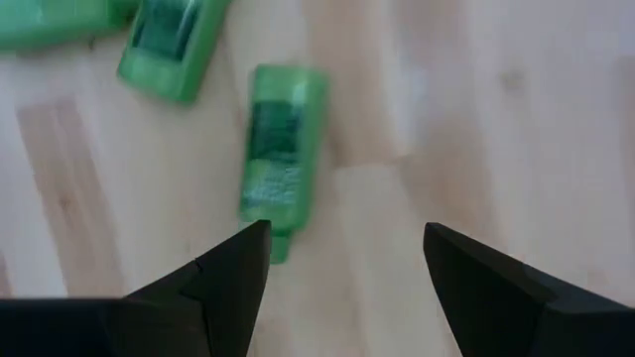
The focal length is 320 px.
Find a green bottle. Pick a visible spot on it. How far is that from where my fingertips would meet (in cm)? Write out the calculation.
Where the fingertips would meet: at (349, 234), depth ~ 10.9 cm
Green bottle: at (280, 158), depth ~ 16.0 cm
Ahead = object depth - fingertip depth = 16.0 - 10.9 = 5.1 cm
Right of the fingertips ~ -2.9 cm
Down from the fingertips ~ -2.9 cm
Straight-line distance = sqrt(ahead**2 + right**2 + down**2) = sqrt(5.1**2 + (-2.9)**2 + (-2.9)**2) = 6.5 cm
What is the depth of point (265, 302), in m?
0.19
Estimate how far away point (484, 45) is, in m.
0.17
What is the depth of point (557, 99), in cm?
17.1
